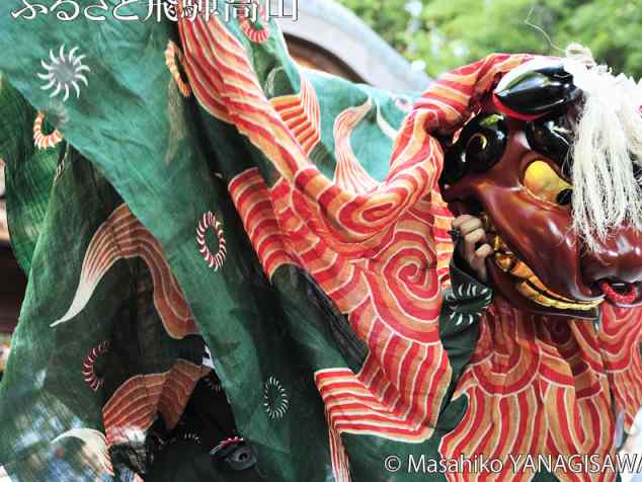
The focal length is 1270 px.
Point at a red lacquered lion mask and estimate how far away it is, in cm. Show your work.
Location: (571, 185)
Opposite edges: (537, 60), (597, 315)
Span in the image = √((597 − 537)² + (315 − 60)²) = 262 px
Real span ≈ 32.8 cm
Distance = focal length × real span / span in the image = 1270 × 32.8 / 262 = 159.0 cm
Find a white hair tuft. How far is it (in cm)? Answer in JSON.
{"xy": [624, 144], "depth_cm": 156.5}
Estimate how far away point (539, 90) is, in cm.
156.1
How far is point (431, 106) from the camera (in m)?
1.624
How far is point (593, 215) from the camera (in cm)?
153.9
